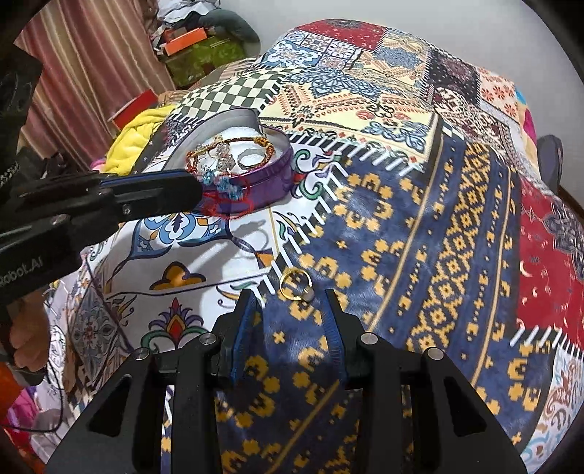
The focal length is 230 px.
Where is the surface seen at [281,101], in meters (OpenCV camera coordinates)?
(-0.004, -0.146, 0.203)

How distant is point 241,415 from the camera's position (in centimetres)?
8.6

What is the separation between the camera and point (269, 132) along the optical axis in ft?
0.53

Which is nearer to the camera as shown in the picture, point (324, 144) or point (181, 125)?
point (324, 144)

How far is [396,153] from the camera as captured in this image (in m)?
0.14

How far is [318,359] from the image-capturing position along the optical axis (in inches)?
4.10

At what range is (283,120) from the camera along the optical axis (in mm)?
191

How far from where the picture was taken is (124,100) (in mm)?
1112

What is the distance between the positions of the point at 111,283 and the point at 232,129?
0.541 feet

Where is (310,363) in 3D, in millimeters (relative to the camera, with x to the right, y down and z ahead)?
(13, 63, 104)

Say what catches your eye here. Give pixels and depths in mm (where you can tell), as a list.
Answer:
- quilt (420, 219): 129 mm
- gold ring (296, 288)

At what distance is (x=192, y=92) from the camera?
33.0cm

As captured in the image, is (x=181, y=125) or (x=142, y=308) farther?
(x=181, y=125)

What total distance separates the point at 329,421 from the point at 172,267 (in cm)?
13.7

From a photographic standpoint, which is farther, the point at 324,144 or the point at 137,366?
the point at 324,144

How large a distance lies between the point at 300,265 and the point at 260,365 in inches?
2.42

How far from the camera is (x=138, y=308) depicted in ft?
0.40

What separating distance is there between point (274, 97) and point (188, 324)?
0.754 ft
